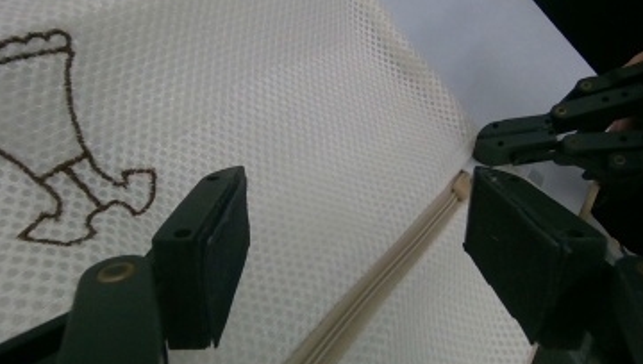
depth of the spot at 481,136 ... 21.6 cm
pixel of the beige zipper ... 388,277
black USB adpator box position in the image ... Not in the image
